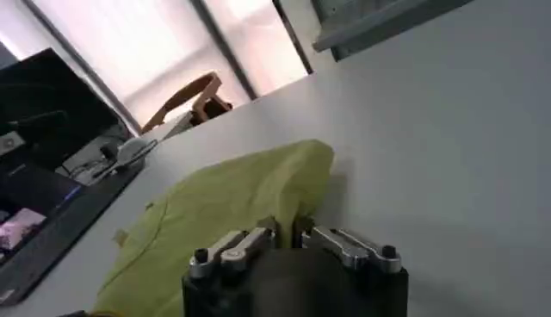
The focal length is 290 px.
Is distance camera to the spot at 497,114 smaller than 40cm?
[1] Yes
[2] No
[1]
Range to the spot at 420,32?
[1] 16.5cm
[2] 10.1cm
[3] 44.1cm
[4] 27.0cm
[3]
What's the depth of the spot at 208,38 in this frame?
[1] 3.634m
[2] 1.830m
[2]
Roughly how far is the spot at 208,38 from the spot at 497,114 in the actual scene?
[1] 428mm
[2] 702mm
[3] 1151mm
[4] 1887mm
[4]
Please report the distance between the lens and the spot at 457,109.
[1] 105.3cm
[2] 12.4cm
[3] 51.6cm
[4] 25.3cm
[4]
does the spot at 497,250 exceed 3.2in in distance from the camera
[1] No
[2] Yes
[2]
